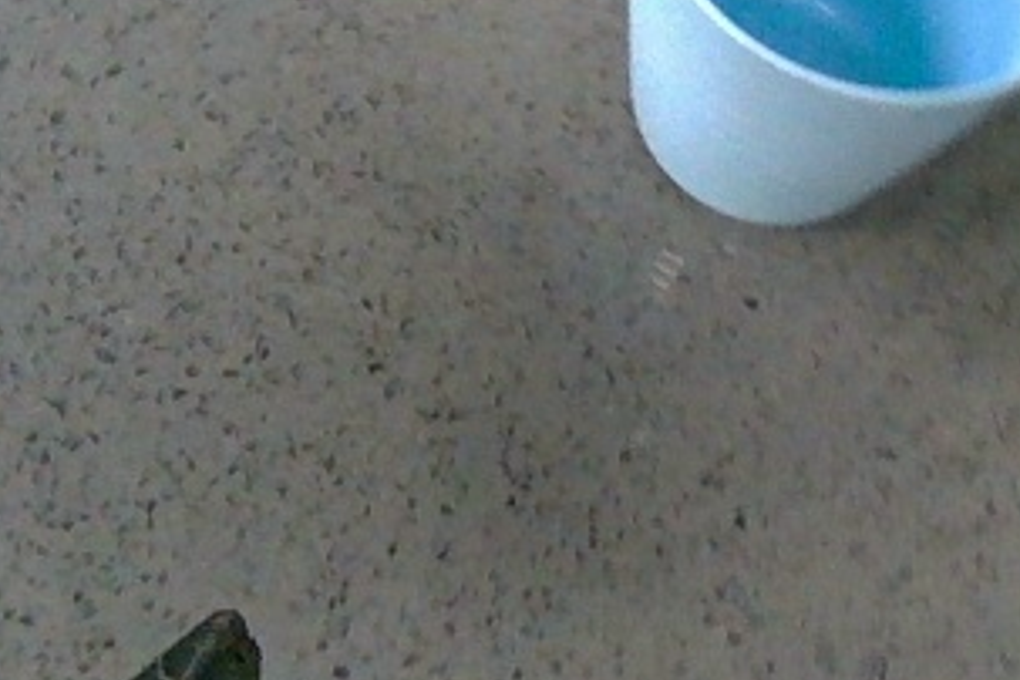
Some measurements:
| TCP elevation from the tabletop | 14.6 cm |
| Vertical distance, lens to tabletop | 24.5 cm |
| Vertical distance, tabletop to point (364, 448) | 0.0 cm |
